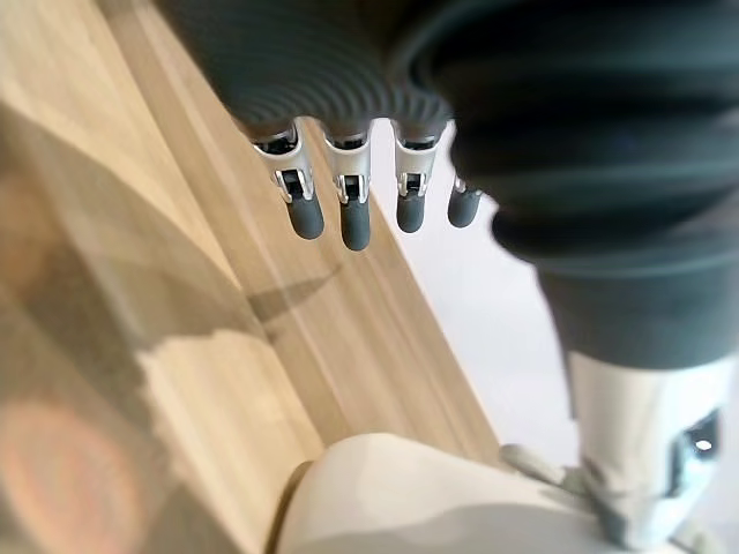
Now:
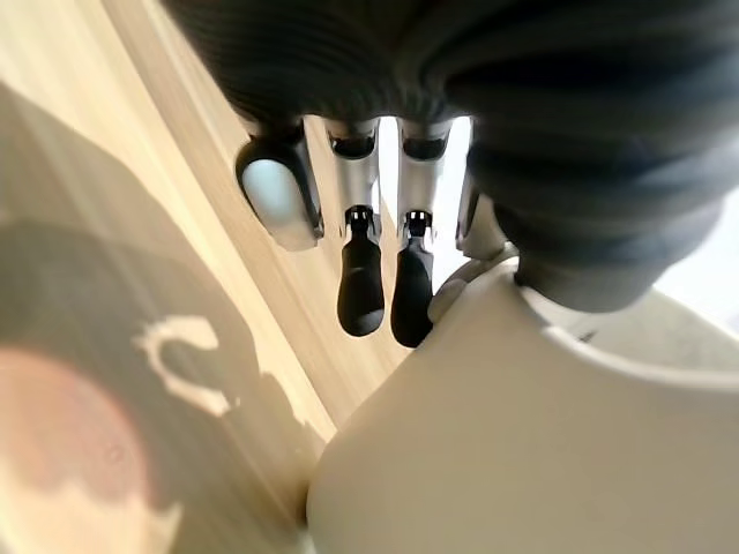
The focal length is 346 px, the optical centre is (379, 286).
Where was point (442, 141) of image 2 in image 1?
on the gripper
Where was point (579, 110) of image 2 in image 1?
on the gripper
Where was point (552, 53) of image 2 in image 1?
on the gripper
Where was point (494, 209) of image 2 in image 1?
on the gripper
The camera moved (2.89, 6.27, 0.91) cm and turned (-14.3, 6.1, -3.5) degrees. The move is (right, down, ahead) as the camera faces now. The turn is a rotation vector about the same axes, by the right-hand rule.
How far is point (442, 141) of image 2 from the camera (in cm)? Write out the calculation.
Same point in image 1: it moves with the camera, so can't triangulate
Estimated depth ≈ 10.9 cm
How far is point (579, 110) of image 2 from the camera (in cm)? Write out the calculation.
Same point in image 1: it moves with the camera, so can't triangulate
Estimated depth ≈ 4.7 cm
